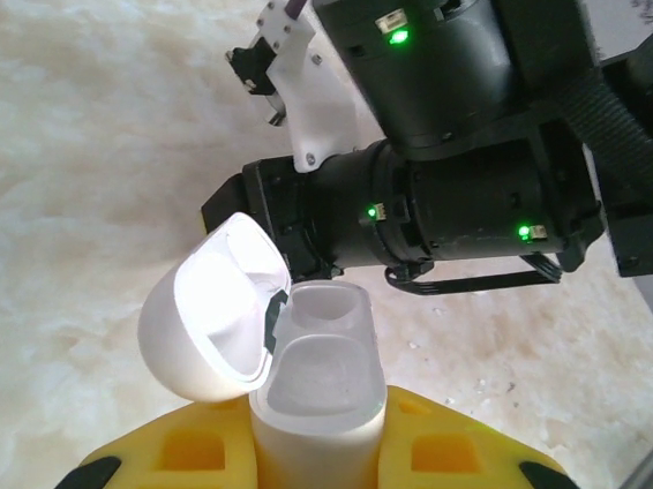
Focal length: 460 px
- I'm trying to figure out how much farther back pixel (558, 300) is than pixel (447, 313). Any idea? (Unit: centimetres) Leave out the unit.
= 11.8
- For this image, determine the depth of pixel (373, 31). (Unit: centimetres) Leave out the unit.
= 13.0
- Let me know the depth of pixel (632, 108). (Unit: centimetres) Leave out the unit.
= 15.4
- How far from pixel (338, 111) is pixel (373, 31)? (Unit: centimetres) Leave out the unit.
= 10.4
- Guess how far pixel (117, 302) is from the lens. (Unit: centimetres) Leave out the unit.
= 26.6
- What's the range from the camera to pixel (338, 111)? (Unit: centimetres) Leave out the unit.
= 23.4
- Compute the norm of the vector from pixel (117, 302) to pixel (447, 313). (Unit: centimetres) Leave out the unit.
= 28.3
